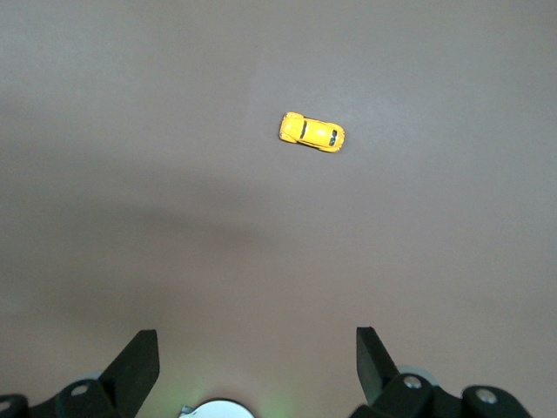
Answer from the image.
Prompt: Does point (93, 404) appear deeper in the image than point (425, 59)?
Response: No

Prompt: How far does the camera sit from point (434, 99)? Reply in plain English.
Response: It's about 54.7 cm away.

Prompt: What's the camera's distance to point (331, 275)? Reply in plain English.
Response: Its depth is about 61.0 cm.

